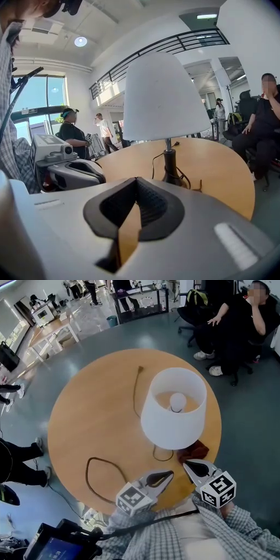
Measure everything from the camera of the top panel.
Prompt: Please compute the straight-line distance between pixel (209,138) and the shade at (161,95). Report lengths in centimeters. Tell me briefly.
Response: The Euclidean distance from pixel (209,138) to the shade at (161,95) measures 289.5cm.

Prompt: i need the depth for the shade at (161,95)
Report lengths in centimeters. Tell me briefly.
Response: The estimated depth of the shade at (161,95) from the camera is 12.3cm.

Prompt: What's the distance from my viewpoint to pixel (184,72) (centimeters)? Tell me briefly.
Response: The estimated depth of pixel (184,72) from the camera is 12.5cm.

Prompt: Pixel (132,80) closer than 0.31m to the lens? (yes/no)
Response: yes

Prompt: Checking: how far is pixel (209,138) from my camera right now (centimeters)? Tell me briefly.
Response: The distance from the camera to pixel (209,138) is 212.6cm.

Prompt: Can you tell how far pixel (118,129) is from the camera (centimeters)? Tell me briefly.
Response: The estimated depth of pixel (118,129) from the camera is 517.0cm.

